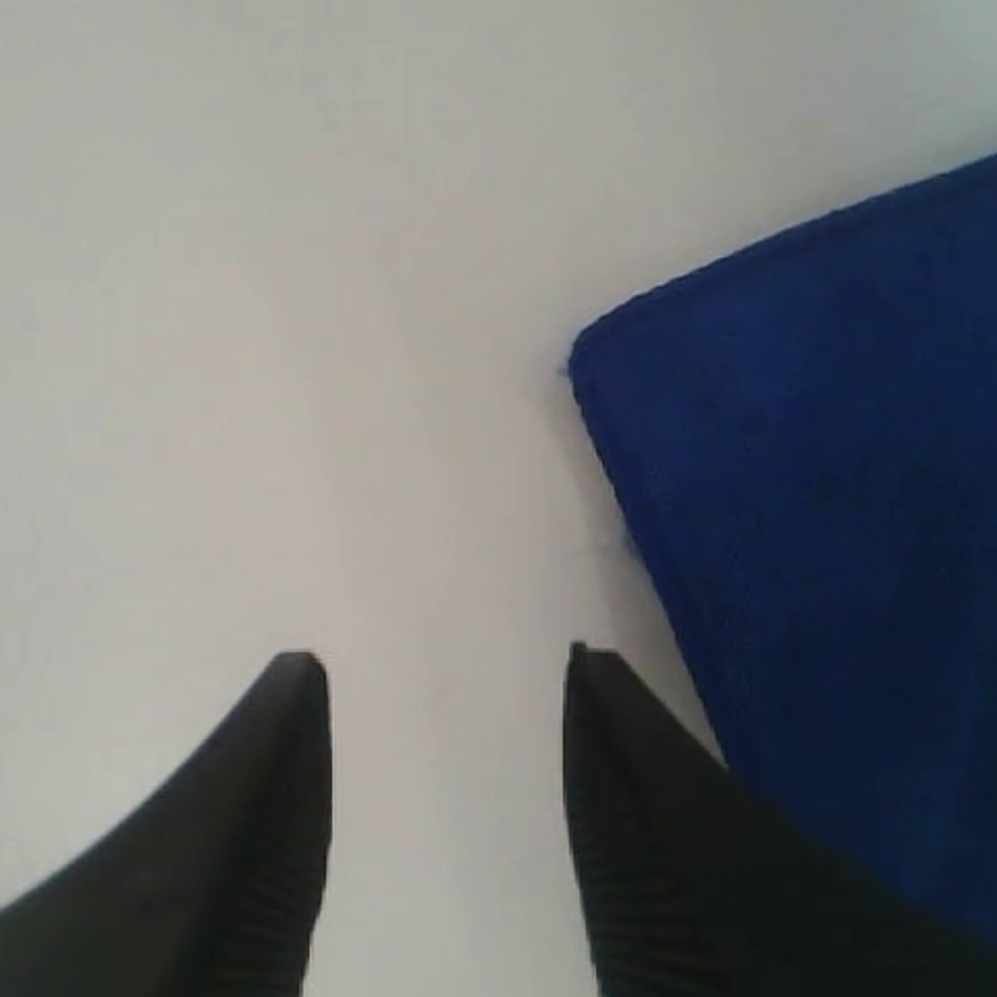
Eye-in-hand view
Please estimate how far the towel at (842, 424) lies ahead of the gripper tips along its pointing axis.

8.7 cm

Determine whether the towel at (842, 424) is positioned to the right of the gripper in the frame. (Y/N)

Y

